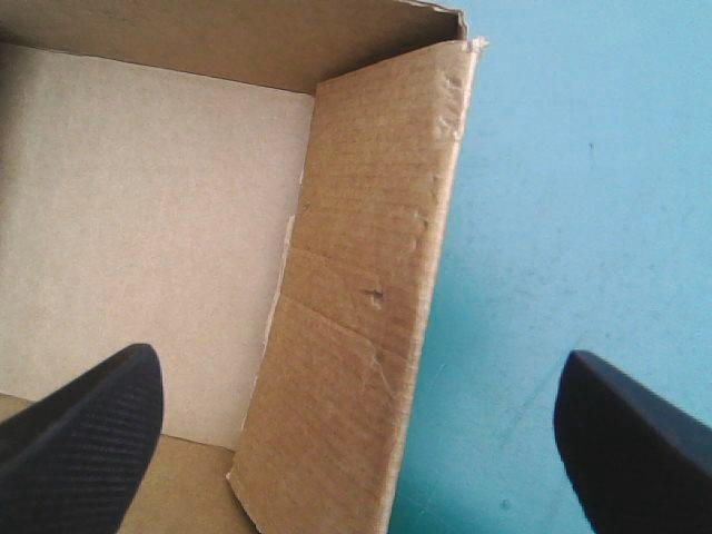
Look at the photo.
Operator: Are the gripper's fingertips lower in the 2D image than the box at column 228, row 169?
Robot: Yes.
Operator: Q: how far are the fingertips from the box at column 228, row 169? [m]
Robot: Looks like 0.176 metres.
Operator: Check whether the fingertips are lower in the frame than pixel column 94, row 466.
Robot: No.
